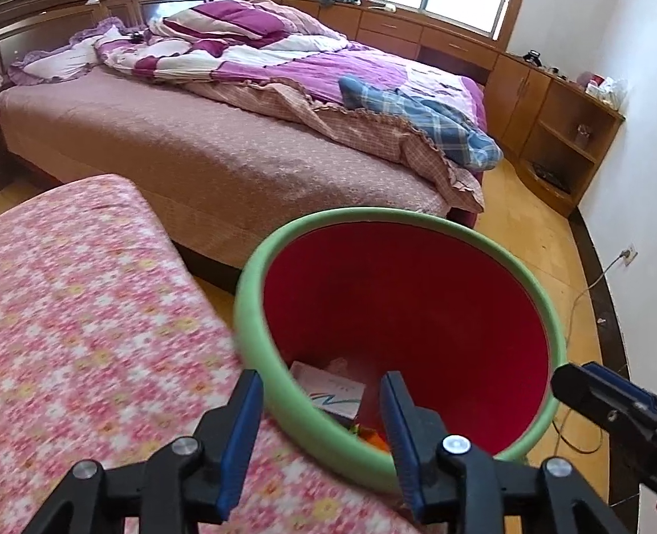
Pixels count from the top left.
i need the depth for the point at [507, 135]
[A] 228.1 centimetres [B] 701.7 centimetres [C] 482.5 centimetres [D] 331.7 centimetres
A
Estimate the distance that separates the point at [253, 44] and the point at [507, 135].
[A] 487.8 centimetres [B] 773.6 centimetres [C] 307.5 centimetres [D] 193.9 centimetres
D
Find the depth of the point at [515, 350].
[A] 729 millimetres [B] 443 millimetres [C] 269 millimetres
C
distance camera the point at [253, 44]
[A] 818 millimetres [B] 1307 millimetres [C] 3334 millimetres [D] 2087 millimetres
B
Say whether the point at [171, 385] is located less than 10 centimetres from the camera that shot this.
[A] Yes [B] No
B
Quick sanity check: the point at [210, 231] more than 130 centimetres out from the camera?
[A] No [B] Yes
A
